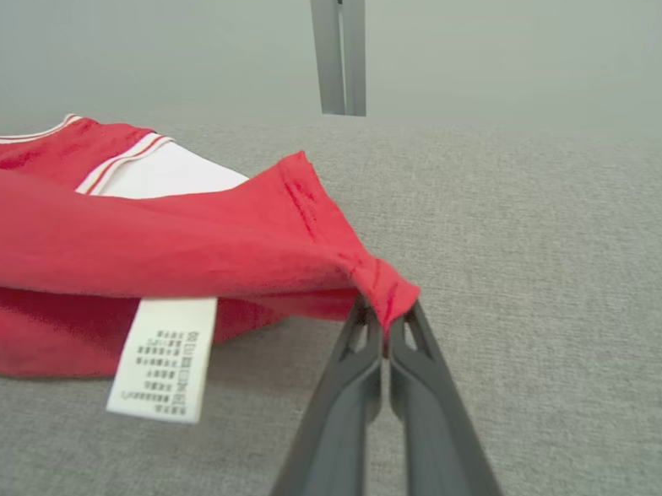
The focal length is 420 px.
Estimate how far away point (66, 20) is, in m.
0.652
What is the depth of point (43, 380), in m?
0.164
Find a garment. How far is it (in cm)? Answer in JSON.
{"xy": [16, 266], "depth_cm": 12.7}
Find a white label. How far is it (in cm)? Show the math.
Pixel: (158, 386)
Edges: (152, 418), (171, 298)
Span in the image = √((171 - 152)² + (418 - 298)²) = 121 px
Actual span ≈ 3.1 cm
Distance = focal length × actual span / span in the image = 420 × 3.1 / 121 = 10.8 cm
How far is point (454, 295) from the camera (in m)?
0.195
